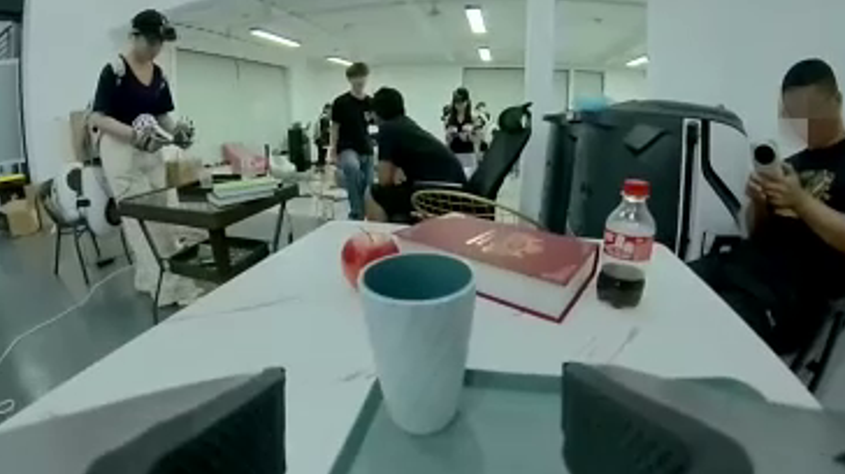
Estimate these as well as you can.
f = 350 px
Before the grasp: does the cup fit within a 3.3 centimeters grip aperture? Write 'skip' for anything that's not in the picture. no
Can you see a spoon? no
